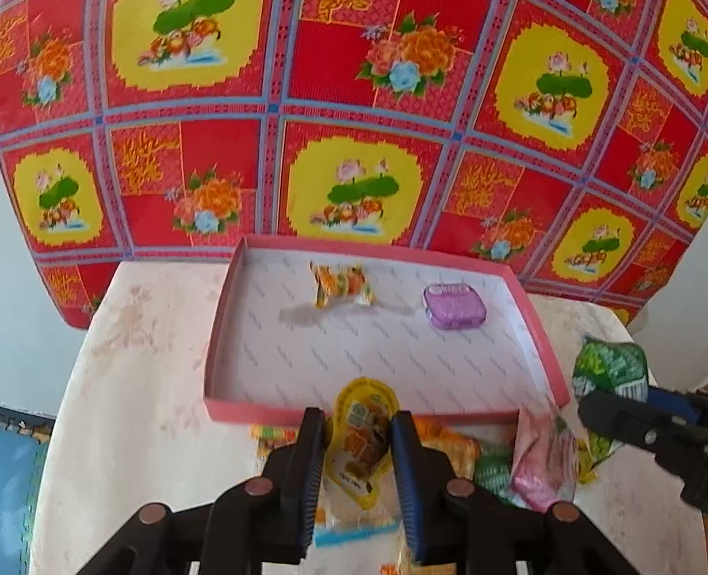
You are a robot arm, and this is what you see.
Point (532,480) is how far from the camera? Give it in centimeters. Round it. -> ~16 cm
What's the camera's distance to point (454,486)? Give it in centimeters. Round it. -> ~7 cm
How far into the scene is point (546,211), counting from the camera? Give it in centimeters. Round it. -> ~32 cm
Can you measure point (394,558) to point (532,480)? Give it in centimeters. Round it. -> ~10 cm
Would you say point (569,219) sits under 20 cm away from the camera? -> no
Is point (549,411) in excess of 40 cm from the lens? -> no
